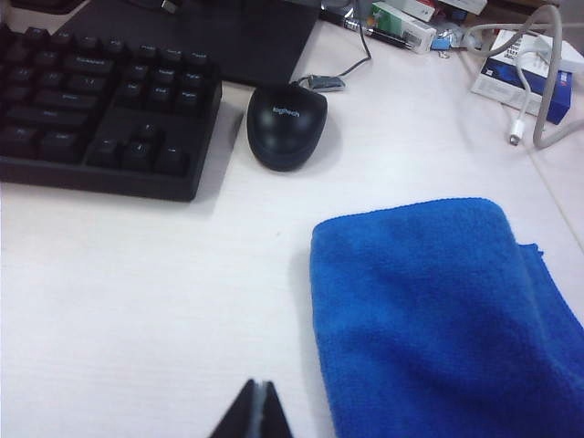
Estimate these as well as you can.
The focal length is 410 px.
Query: In terms of depth, which comes first from the camera: the surface at [270, 54] or the black keyboard seen at [101, 109]?
Result: black keyboard seen at [101, 109]
Query: From where the camera is, is the surface at [394, 349] the more distant one compared to the surface at [293, 140]? Write 1 for yes and 0 for no.
Result: 0
Query: How far into the scene is the rag seen at [438, 320], counting from the camera? I need it in inches. Round it.
Result: 7
Query: Is the surface at [322, 276] or the surface at [547, 409] the nearer one?
Result: surface at [547, 409]
Query: Report the point-to-point distance between the rag seen at [438, 320] and the black keyboard seen at [101, 109]. I need it in inches. Round it.
Result: 10
Query: Estimate depth: the surface at [65, 299]. I need it in inches. Round it.
Result: 8
Query: Checking: how far is the surface at [394, 349] from the surface at [270, 54]? I need it in inches. Round it.
Result: 13
Query: how far between the surface at [293, 140] and the surface at [547, 409]
I need it in inches. Round it.
Result: 9
